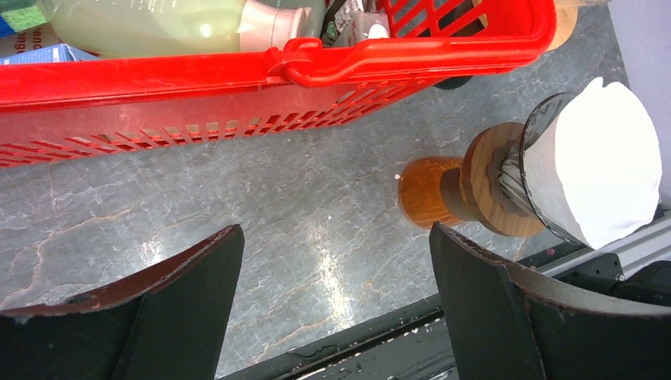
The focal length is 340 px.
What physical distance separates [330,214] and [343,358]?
0.159 metres

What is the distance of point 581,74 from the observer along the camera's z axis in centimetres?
53.1

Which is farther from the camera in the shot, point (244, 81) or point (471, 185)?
point (471, 185)

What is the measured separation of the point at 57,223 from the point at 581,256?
2.084 ft

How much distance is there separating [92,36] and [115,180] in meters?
0.132

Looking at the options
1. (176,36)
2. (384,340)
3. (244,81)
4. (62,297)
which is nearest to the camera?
(244,81)

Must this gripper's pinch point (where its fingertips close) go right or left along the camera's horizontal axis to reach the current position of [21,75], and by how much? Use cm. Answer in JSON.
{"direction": "left", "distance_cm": 10.5}

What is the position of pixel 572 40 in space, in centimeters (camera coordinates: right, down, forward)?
(36.4, -23.6, 53.2)

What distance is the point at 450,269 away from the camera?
0.401 ft

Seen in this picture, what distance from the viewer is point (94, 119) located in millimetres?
185

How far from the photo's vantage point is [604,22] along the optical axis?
55.9 centimetres

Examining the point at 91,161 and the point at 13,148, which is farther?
the point at 91,161

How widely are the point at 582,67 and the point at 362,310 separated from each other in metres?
0.509

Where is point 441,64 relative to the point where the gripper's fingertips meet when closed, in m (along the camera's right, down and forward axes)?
(0.049, -0.079, 0.013)

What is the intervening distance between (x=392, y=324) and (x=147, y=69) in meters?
0.364

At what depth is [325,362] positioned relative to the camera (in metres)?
0.369

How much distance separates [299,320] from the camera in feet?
1.191

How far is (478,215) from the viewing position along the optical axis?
285 mm

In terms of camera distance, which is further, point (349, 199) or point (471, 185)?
point (349, 199)

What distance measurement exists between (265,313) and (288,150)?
0.174 m

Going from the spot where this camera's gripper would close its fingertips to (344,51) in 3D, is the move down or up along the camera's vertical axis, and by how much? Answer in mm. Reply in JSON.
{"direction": "up", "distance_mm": 79}

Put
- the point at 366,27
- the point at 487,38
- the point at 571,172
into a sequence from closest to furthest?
the point at 487,38 < the point at 571,172 < the point at 366,27

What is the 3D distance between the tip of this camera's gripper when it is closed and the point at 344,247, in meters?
0.241

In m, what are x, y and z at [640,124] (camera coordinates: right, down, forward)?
(0.209, -0.046, 0.236)

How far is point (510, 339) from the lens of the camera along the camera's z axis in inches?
3.16

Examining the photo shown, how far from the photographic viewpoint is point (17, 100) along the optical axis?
4.46 inches

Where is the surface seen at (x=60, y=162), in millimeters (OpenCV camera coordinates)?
(-257, -26, 310)
